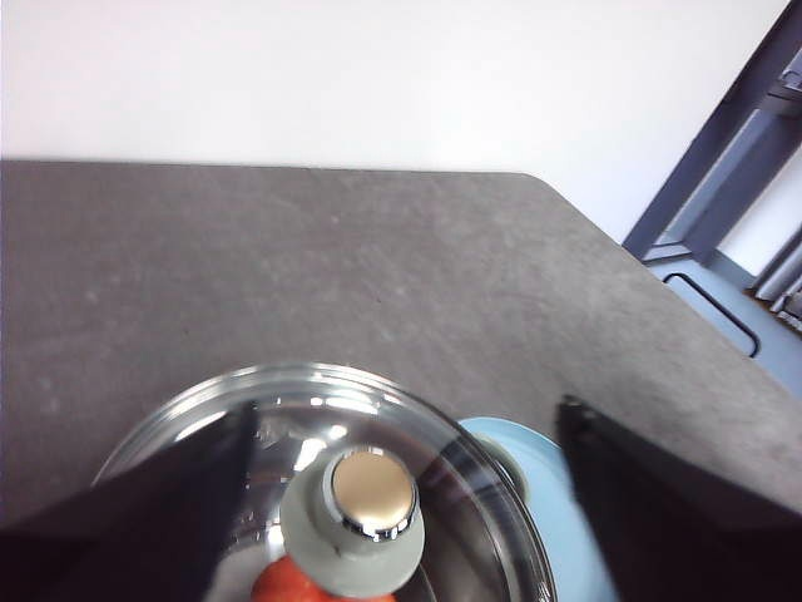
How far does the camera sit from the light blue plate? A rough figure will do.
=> Estimated at 477 mm.
